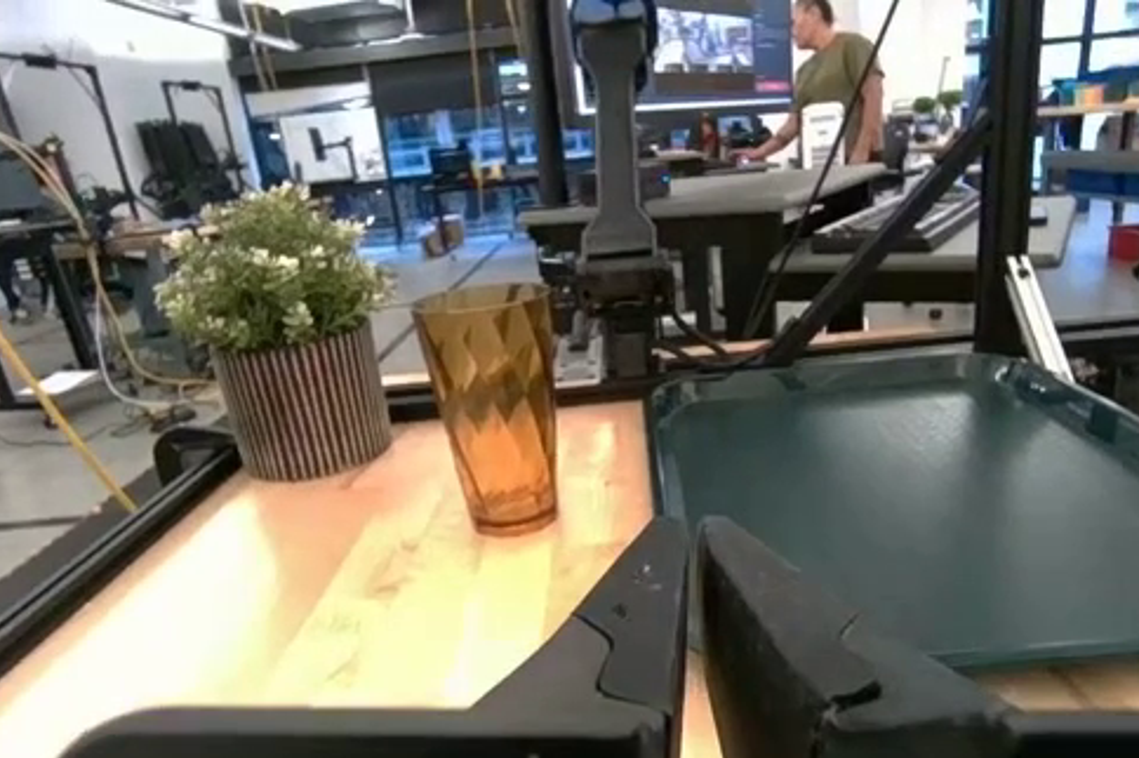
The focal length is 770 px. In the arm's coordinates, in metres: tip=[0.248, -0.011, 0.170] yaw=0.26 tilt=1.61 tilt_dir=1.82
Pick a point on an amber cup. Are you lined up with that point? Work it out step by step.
Amber cup: at (485, 321)
Spot straight below the gripper: below the picture
Error right in the picture ≈ -0.094 m
Error up in the picture ≈ 0.365 m
Picture right, in the arm's axes = (cos(yaw), sin(yaw)) = (cos(0.26), sin(0.26)) = (0.966, 0.257)
Picture up, in the arm's axes = (-sin(yaw), cos(yaw)) = (-0.257, 0.966)
Move = error right × picture right + error up × picture up = -0.094 × (0.966, 0.257) + 0.365 × (-0.257, 0.966) = (-0.185, 0.328) m
Target = tip + move = (0.248, -0.011) + (-0.185, 0.328) = (0.063, 0.317) m
Length of the move = √((-0.185)² + 0.328²) = 0.377 m
Lined up (within 0.02 m)? 0.377 ≥ 0.02, so no
